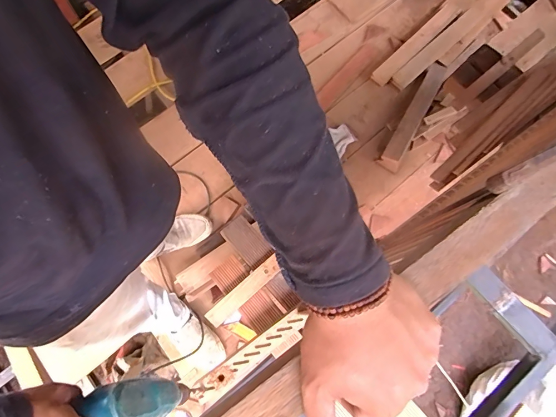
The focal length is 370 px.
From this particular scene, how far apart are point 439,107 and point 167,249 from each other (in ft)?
3.598

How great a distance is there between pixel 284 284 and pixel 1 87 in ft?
2.166

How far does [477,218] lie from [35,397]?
466 millimetres

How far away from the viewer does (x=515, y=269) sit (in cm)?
205.7

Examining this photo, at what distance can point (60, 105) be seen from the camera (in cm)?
23.2

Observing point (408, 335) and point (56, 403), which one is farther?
point (56, 403)

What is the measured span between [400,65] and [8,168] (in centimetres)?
152.3

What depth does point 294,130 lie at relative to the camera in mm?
235

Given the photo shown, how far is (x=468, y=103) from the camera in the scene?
954 mm

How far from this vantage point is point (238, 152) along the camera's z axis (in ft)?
0.809

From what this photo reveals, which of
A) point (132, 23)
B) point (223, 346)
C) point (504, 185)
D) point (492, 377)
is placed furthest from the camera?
point (492, 377)

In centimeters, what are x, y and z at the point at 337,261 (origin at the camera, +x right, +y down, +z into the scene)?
(3.8, 3.5, 24.5)

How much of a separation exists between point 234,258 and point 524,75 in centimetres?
86.7

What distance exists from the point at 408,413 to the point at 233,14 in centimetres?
79.1

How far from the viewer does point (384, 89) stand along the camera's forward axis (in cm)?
143.8

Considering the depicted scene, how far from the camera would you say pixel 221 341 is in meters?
1.122

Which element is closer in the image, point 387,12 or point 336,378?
point 336,378

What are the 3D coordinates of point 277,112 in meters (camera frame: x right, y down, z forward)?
(-0.001, -0.060, 0.231)

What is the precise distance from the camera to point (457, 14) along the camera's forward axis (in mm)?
1519

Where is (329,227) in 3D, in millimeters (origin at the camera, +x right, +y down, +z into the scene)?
(34, 13, 246)

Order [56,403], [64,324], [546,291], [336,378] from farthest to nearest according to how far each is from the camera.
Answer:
[546,291], [64,324], [56,403], [336,378]

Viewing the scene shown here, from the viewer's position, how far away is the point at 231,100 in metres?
0.232

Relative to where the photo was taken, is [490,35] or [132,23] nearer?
[132,23]
